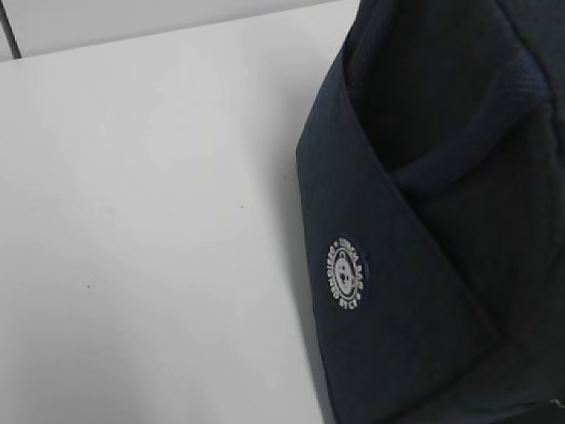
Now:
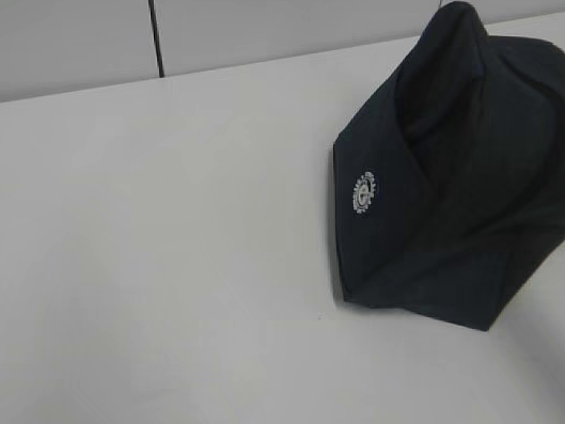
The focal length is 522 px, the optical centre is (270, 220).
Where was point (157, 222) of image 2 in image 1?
out of view
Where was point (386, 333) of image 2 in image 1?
out of view
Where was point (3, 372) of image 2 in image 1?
out of view
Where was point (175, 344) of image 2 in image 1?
out of view
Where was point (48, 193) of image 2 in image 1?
out of view
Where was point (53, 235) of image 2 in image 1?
out of view
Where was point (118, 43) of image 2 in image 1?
out of view
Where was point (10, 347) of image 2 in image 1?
out of view
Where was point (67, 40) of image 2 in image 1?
out of view
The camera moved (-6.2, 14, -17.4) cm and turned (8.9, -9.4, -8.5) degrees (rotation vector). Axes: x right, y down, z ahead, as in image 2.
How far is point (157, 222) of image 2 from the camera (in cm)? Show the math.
Same point in image 1: out of view, so can't triangulate
Estimated depth ~ 43.0 cm
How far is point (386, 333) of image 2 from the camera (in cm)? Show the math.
Same point in image 1: out of view, so can't triangulate
Estimated depth ~ 38.3 cm
